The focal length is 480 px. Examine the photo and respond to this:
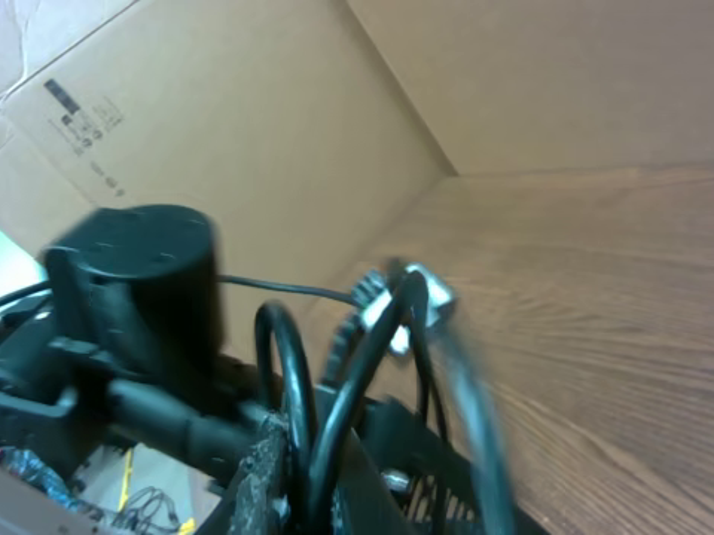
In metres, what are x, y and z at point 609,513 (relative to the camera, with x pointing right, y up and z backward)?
(0.191, -0.188, -0.380)

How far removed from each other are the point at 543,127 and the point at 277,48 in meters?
0.535

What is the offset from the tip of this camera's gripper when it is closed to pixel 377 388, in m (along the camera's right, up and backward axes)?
(0.034, -0.134, -0.582)

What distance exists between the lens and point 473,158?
985 mm

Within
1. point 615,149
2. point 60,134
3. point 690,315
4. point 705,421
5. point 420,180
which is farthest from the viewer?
point 420,180

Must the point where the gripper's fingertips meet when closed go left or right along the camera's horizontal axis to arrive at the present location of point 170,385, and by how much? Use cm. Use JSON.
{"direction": "left", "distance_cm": 7.4}

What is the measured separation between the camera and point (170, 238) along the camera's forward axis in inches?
7.39

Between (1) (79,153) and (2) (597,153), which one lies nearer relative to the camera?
(2) (597,153)

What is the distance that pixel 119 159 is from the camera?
0.880 metres

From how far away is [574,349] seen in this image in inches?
20.47

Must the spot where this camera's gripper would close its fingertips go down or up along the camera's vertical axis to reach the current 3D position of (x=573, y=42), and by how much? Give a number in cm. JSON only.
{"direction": "up", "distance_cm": 32.1}

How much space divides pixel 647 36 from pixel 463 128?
1.315 feet

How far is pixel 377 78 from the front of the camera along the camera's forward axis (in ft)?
3.420

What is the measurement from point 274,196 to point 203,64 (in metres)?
0.290

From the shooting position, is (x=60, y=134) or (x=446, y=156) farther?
(x=446, y=156)

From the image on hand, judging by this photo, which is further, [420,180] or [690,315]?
[420,180]

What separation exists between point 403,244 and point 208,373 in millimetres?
796

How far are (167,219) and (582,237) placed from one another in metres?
0.592

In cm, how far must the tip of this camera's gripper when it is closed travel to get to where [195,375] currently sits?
13.0

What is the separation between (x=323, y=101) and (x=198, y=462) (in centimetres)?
91.0

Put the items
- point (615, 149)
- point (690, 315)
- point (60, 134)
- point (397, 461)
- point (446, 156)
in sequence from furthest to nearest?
point (446, 156)
point (60, 134)
point (615, 149)
point (690, 315)
point (397, 461)

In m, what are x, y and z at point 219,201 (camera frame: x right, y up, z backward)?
(-0.280, 0.134, -0.963)

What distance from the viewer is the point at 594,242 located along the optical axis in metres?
0.631

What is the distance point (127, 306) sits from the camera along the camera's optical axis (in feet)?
0.570

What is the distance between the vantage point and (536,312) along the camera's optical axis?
60.0 centimetres

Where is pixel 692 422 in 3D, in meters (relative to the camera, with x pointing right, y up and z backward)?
(0.262, -0.122, -0.395)

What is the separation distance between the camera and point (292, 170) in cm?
101.0
